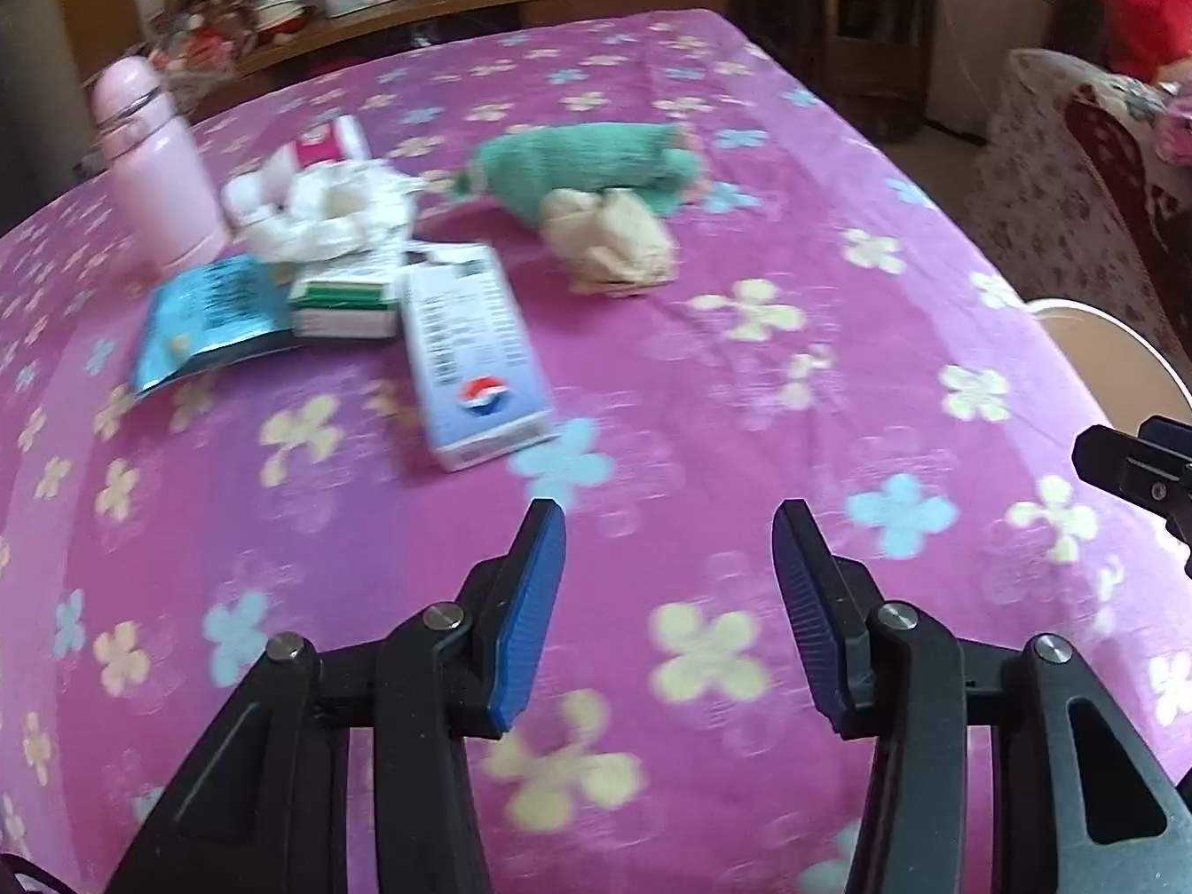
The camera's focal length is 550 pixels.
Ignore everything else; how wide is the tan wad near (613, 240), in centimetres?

6.1 centimetres.

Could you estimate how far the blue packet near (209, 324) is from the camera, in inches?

7.6 inches.

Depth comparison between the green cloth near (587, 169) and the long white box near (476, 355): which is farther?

The green cloth.

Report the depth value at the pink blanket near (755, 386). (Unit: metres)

0.226 metres.

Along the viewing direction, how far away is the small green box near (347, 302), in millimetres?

208 millimetres.

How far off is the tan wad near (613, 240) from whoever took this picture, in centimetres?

23.2 centimetres.

